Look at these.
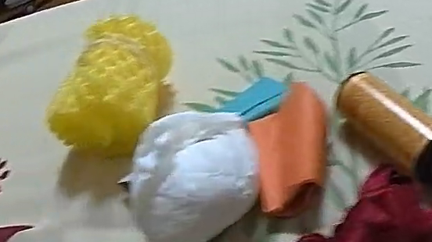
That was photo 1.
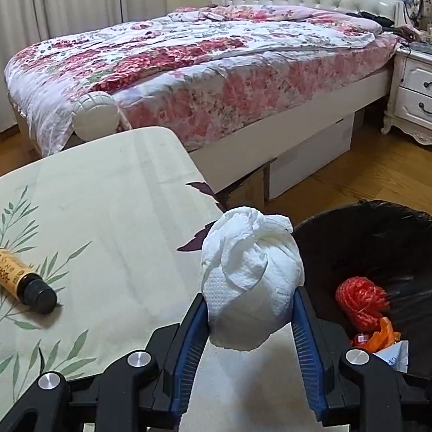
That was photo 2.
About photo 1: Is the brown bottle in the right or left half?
Right
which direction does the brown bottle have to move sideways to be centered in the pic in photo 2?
Right
